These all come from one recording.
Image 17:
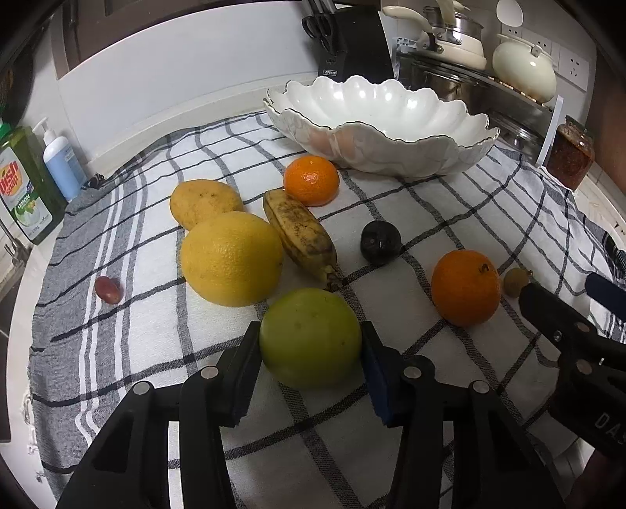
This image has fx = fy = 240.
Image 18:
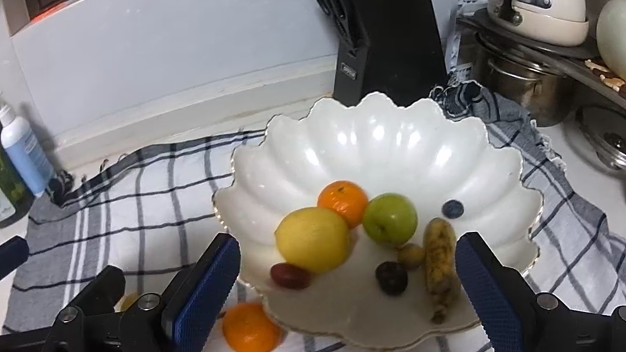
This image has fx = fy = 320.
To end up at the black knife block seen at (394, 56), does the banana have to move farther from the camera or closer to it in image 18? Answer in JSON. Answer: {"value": "farther"}
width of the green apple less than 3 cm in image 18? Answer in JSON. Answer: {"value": false}
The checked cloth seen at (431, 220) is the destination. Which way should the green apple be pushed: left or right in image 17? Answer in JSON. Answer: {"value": "right"}
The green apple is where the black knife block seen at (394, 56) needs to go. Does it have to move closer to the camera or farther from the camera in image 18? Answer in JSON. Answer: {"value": "closer"}
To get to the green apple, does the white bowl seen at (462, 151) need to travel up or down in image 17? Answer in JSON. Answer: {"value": "down"}
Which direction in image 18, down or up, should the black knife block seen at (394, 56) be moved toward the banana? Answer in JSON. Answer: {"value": "down"}
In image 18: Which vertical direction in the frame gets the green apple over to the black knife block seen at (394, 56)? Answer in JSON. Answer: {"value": "up"}
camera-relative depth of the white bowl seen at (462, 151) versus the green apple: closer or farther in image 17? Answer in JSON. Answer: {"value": "farther"}
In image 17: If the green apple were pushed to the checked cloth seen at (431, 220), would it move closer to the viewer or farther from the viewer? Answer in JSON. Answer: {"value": "farther"}
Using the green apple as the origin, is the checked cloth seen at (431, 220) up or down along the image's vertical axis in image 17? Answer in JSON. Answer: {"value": "up"}
